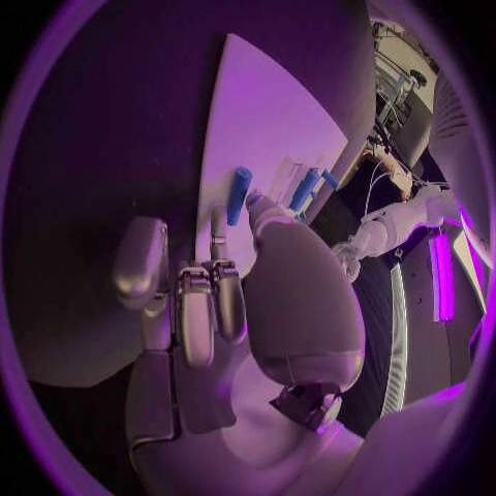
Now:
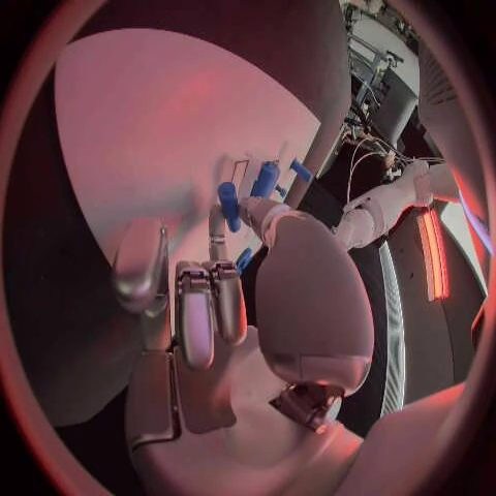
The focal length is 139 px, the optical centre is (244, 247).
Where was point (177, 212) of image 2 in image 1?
[250, 190]
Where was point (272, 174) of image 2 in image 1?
[314, 178]
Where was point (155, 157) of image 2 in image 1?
[253, 145]
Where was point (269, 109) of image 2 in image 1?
[316, 128]
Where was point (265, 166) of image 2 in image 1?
[310, 171]
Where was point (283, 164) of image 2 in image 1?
[316, 172]
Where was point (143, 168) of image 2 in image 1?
[244, 150]
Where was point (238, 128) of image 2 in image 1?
[297, 139]
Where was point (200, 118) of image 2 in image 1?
[282, 127]
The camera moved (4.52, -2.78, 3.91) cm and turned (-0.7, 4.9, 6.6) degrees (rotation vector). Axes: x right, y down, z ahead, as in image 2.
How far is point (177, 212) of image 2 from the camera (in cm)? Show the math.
In image 1: (250, 190)
Lens distortion: too large to triangulate
Depth by eye ≈ 10.9 cm
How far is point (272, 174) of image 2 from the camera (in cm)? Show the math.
In image 1: (314, 178)
Lens distortion: too large to triangulate
Depth by eye ≈ 14.2 cm
